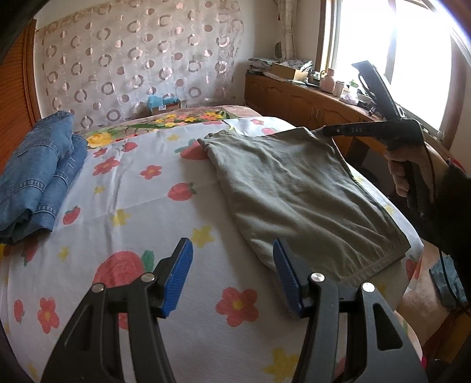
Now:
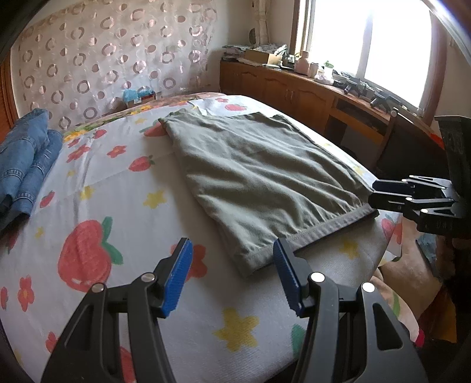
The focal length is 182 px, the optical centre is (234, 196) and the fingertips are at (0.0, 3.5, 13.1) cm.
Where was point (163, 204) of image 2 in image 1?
[211, 244]
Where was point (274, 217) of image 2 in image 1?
[322, 265]
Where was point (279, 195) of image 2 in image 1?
[327, 242]
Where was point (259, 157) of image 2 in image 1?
[305, 197]
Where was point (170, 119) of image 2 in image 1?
[211, 142]
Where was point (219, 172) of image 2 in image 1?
[269, 213]
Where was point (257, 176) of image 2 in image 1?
[305, 219]
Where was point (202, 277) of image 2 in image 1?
[254, 320]
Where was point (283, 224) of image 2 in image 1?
[330, 272]
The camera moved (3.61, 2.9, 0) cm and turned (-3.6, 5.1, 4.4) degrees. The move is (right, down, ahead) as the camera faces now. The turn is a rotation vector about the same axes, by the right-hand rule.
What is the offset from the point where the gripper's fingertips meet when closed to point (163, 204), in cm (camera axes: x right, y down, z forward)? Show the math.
Same point in image 1: (211, 244)
Lens distortion: too large to triangulate
Depth by eye ≈ 16.9 cm
Right of the camera ≈ -7.0 cm
Down from the camera ≈ 0.9 cm
From the fingertips = (right, down, depth) - fingertips = (-7.0, 0.9, 16.9) - (0.0, 3.5, 13.1) = (-7.0, -2.6, 3.8) cm
Between the fingers? no
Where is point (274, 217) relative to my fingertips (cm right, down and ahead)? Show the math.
Same point in image 1: (322, 265)
Lens distortion: too large to triangulate
Depth by eye ≈ 15.3 cm
Right of the camera = (x - centre x) * depth / focal length = (274 - 234) * 15.3 / 182 = 3.4 cm
Down from the camera = (y - centre y) * depth / focal length = (217 - 196) * 15.3 / 182 = 1.8 cm
From the fingertips = (right, down, depth) - fingertips = (3.4, 1.8, 15.3) - (0.0, 3.5, 13.1) = (3.4, -1.7, 2.2) cm
Between the fingers? no
